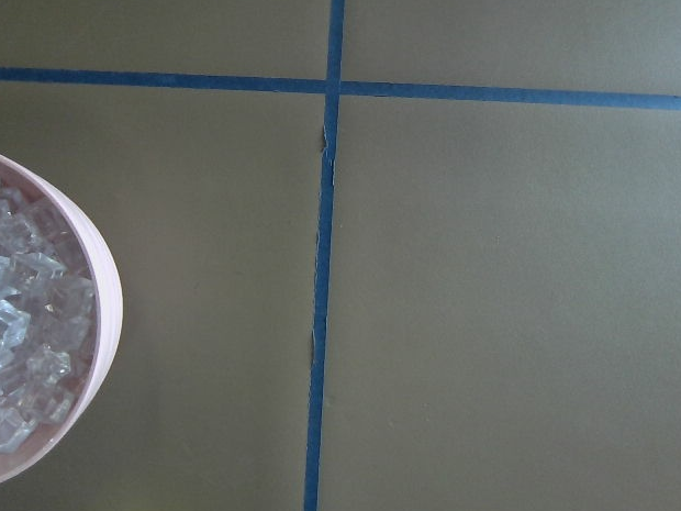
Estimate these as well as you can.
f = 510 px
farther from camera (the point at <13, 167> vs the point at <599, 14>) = the point at <599, 14>
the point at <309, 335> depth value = 0.38 metres
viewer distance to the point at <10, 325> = 0.32 metres
